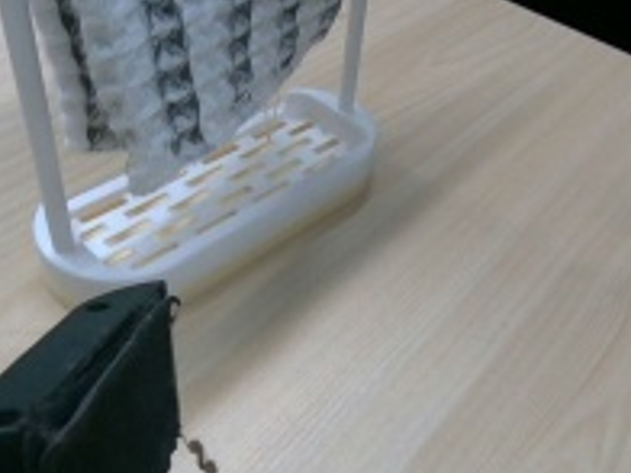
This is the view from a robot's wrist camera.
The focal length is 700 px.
Looking at the surface at column 262, row 27 and the surface at column 452, row 152, the camera sits closer to the surface at column 262, row 27.
Along the camera's viewing axis, the surface at column 391, row 271 is 12.2 in out.
The z-distance from the camera to the surface at column 577, row 242 is 13.2 in.
The camera is separated from the surface at column 169, row 223 by 11.9 in.
